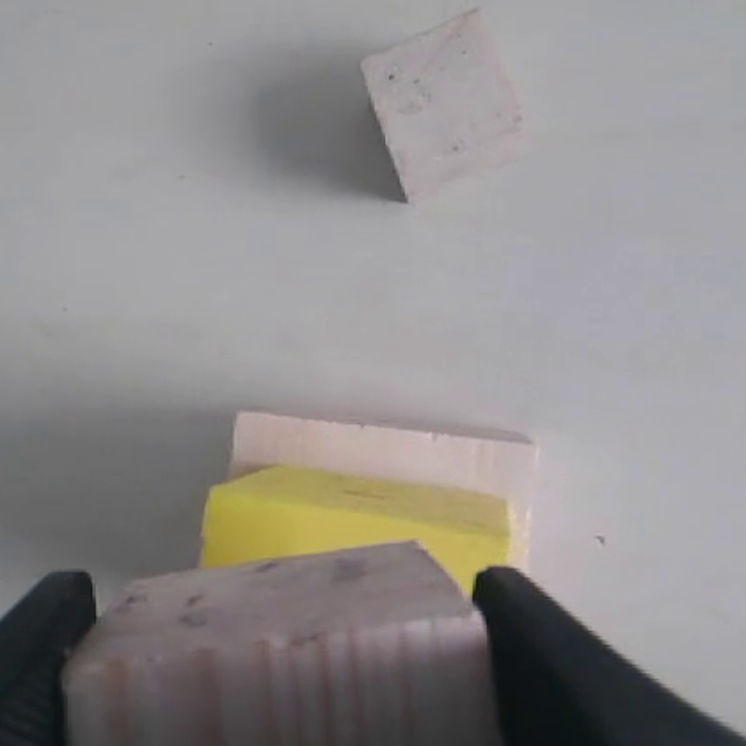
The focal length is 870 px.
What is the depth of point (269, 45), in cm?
31.9
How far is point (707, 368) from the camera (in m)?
0.283
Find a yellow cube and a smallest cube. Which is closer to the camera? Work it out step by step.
Yellow cube: pixel (281, 510), depth: about 17.4 cm
Smallest cube: pixel (443, 96), depth: about 26.5 cm
Comparison: 17.4 < 26.5
Closer to the camera: yellow cube
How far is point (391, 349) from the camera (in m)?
0.308
